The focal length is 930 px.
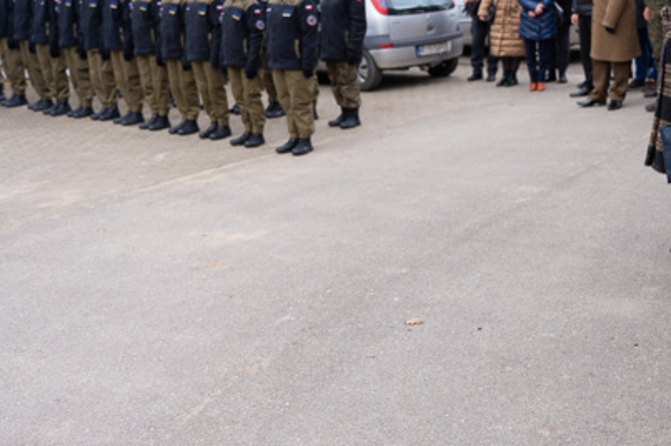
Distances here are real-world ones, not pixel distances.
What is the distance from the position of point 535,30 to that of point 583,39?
3.84 feet

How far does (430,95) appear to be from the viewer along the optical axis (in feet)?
40.8

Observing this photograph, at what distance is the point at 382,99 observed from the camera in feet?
41.0

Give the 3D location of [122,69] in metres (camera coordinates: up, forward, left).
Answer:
(1.87, 11.46, 2.53)

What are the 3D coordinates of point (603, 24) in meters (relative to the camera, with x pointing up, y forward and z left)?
(2.22, 9.94, -2.99)

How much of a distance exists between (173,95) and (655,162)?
280 inches

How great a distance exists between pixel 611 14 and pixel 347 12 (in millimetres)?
2926

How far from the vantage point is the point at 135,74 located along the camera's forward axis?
1149cm

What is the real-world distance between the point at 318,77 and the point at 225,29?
4.90 metres

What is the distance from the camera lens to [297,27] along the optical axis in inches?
359

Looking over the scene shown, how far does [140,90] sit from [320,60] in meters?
2.25

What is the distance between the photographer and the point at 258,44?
30.8ft

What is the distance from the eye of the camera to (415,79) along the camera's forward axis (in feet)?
46.4

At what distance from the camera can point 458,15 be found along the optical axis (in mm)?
13818

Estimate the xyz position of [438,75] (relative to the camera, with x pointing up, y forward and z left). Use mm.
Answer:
(2273, 14077, -1587)

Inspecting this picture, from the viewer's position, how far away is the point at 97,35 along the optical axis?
11646 mm

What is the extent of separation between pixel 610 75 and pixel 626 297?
658cm

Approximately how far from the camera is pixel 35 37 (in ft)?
41.3
